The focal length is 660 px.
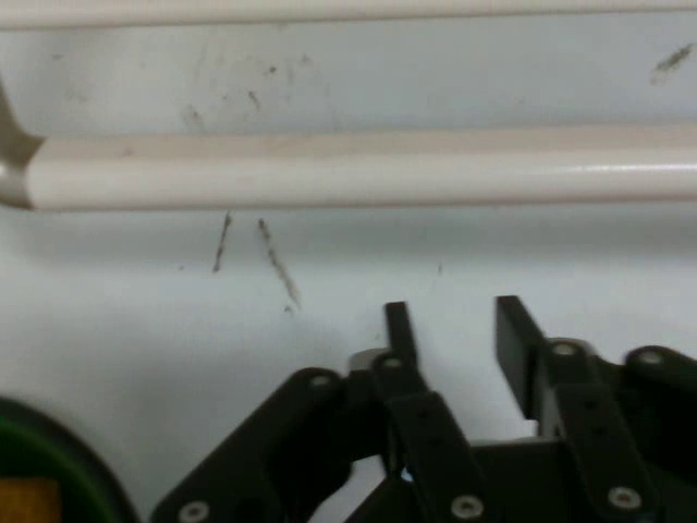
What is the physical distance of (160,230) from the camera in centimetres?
28.4

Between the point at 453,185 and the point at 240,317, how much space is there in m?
0.126

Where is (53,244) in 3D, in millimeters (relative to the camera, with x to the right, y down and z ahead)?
(-126, -7, 284)

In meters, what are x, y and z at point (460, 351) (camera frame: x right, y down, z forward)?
(0.044, 0.036, 0.262)

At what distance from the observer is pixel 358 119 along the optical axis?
29.6 centimetres

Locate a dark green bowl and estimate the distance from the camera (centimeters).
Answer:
(49, 463), 21.4 centimeters

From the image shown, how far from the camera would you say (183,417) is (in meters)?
0.258

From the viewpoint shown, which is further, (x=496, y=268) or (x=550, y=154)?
(x=496, y=268)

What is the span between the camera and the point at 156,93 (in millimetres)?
305

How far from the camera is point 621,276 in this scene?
10.58 inches

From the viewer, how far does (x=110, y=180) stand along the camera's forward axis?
175 mm

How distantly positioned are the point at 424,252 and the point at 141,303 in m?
0.119

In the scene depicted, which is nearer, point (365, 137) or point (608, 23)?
point (365, 137)

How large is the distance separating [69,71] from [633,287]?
268 millimetres

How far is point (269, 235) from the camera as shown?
0.281 m

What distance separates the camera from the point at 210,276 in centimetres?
27.6

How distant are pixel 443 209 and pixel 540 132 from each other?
0.335 feet
